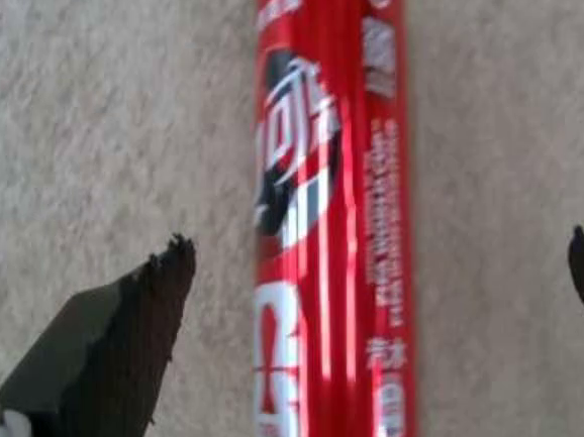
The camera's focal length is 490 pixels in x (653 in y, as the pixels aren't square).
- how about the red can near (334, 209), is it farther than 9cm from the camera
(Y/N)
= Y
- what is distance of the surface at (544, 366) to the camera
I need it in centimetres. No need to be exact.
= 18
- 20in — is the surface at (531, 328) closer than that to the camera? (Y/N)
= Y
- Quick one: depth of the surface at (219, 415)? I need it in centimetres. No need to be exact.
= 21
